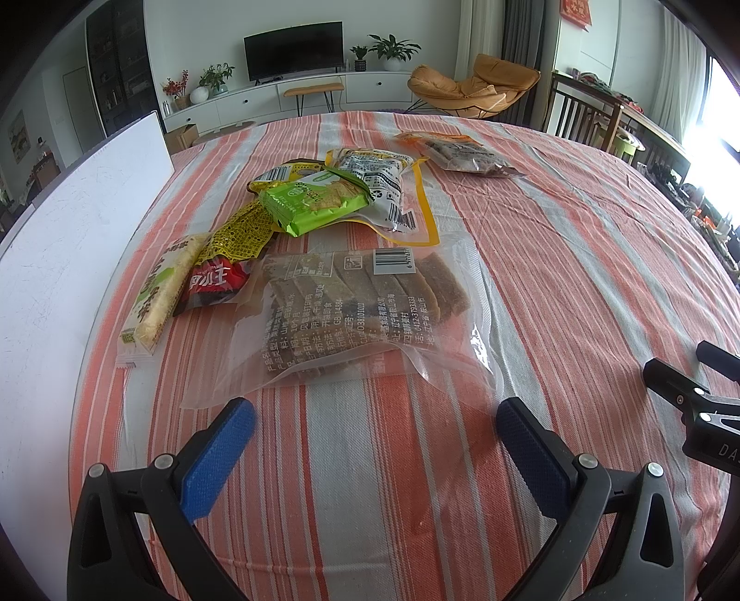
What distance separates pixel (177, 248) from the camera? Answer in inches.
5.7
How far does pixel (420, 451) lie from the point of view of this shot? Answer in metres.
0.100
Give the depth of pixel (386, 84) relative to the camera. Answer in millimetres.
1852
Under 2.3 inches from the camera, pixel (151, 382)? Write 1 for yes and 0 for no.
0
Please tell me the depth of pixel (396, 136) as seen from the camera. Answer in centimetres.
27.0
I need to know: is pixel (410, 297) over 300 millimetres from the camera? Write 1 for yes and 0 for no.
0
